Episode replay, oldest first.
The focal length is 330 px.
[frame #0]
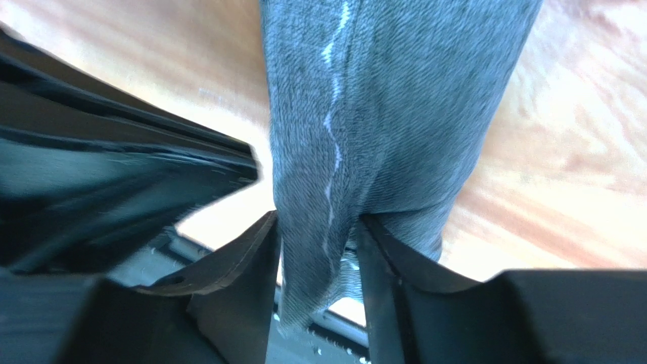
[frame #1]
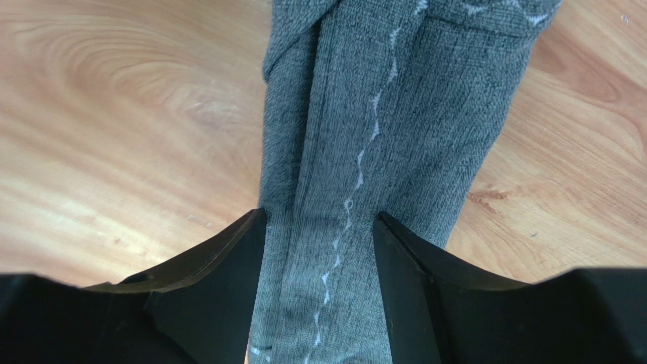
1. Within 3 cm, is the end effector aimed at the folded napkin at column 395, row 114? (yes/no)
No.
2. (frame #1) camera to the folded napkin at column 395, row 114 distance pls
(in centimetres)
12.5 cm.
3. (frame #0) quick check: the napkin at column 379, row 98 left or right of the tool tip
Right.
